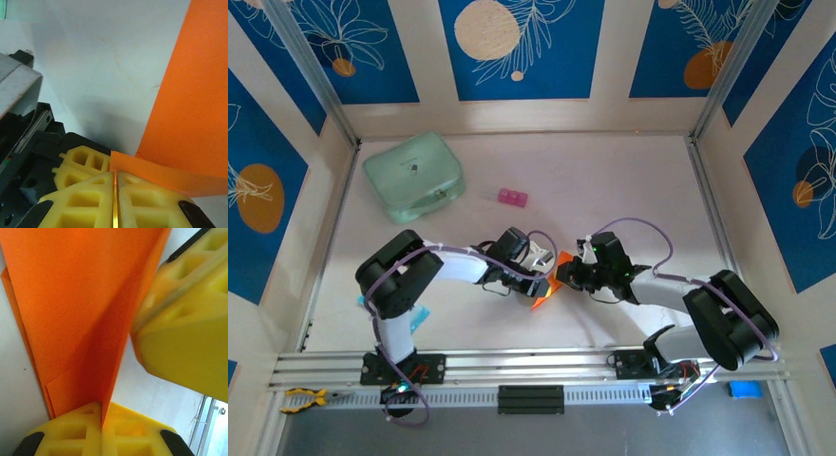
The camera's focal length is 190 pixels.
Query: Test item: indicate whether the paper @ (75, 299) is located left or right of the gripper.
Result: Left, no doubt.
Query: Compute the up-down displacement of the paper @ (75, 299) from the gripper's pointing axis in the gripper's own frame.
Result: Move 0.053 metres up.
